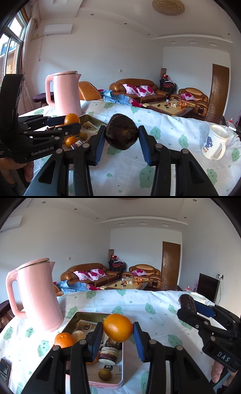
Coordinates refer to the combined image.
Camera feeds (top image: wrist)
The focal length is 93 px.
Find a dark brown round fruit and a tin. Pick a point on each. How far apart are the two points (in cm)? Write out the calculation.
Dark brown round fruit: pixel (121, 133), depth ≈ 10.1 cm
Tin: pixel (92, 119), depth ≈ 36.1 cm
Offset in the image plane ≈ 12.4 cm
Depth offset = 36.1 - 10.1 = 26.0 cm
Straight-line distance = √(offset in the image plane² + depth offset²) = √(12.4² + 26.0²) = 28.8 cm
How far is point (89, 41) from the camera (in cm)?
209.8
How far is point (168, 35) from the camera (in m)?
2.65
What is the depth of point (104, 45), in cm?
236.7
